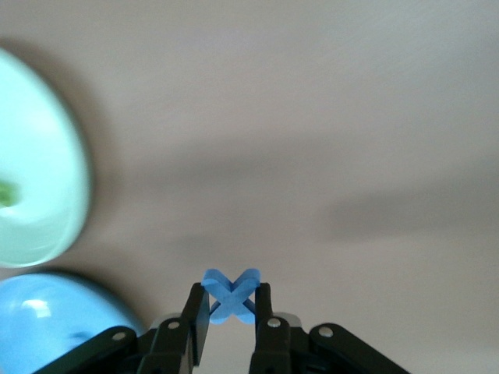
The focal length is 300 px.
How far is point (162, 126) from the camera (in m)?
0.24
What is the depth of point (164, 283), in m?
0.28
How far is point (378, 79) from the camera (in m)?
0.20
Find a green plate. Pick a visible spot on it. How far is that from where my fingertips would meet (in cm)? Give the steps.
Where the fingertips would meet: at (231, 298), depth ≈ 16.4 cm
Green plate: at (44, 161), depth ≈ 26.2 cm
Ahead = object depth - fingertip depth = 26.2 - 16.4 = 9.8 cm
Right of the fingertips ≈ -17.1 cm
Down from the fingertips ≈ -8.3 cm
Distance = √(ahead² + right² + down²) = √(9.8² + (-17.1)² + (-8.3)²) = 21.4 cm
